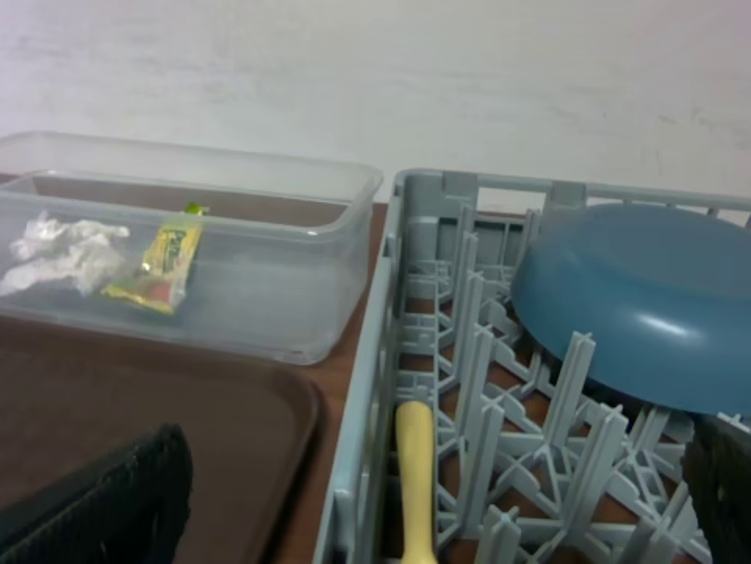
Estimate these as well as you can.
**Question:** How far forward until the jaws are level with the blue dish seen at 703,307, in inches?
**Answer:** 6.7 in

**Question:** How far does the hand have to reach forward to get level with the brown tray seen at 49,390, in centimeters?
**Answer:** 18.6 cm

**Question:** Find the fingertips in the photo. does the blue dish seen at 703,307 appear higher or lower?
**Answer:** higher

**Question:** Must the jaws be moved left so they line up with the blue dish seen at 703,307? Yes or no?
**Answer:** no

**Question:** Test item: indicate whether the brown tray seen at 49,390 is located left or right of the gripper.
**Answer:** left

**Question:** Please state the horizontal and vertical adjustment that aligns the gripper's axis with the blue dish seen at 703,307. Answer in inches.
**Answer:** right: 5.8 in / down: 2.2 in

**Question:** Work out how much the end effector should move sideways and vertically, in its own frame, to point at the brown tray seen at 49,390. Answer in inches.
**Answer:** left: 9.5 in / down: 4.9 in

